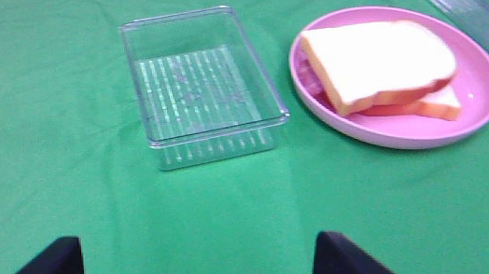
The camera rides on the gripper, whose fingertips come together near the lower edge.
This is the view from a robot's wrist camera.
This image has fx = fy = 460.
Exercise: find the lateral displacement from the fingertips to the sandwich located at (379, 66).
(A) 18.8 cm to the right
(B) 18.8 cm to the left
Answer: (A)
how far forward along the approach axis is the sandwich located at (379, 66) relative to the finger tips
(A) 58.0 cm
(B) 35.5 cm
Answer: (B)
